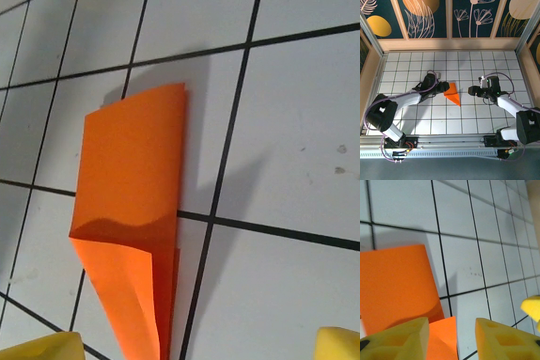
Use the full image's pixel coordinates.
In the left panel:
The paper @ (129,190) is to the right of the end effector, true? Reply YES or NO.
NO
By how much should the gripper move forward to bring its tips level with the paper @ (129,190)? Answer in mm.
156
